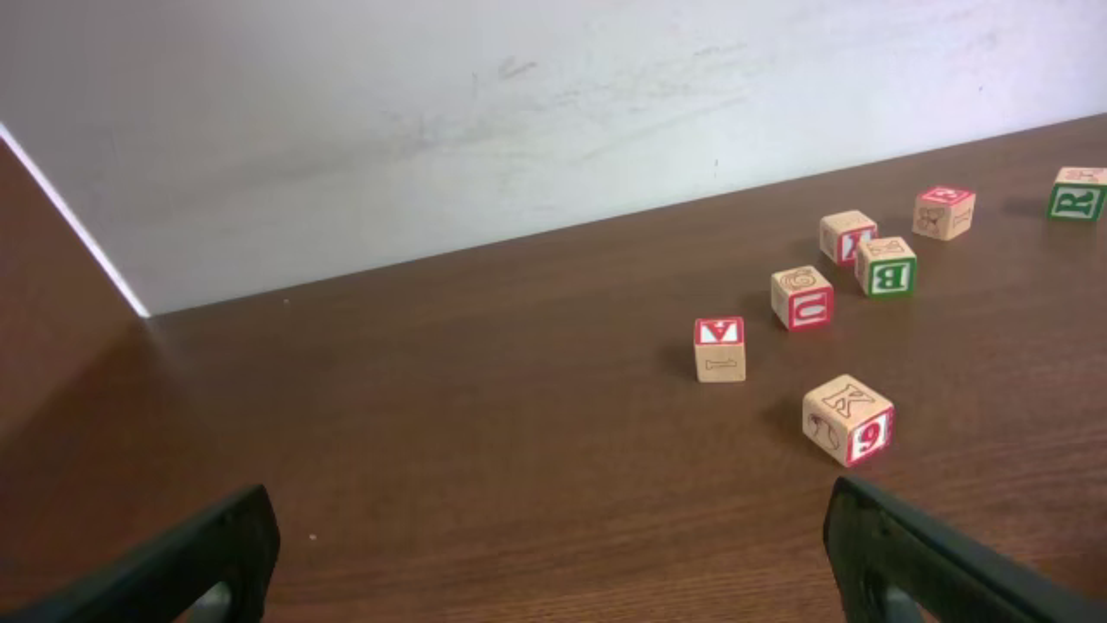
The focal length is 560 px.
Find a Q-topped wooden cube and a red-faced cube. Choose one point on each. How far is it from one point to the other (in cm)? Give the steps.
Q-topped wooden cube: at (1078, 196), depth ≈ 41.4 cm
Red-faced cube: at (801, 286), depth ≈ 37.9 cm
Offset in the image plane ≈ 23.4 cm
Depth offset = 41.4 - 37.9 = 3.5 cm
Distance = √(offset in the image plane² + depth offset²) = √(23.4² + 3.5²) = 23.7 cm
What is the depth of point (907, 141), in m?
0.584
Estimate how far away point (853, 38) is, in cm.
53.2
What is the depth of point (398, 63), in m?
0.543
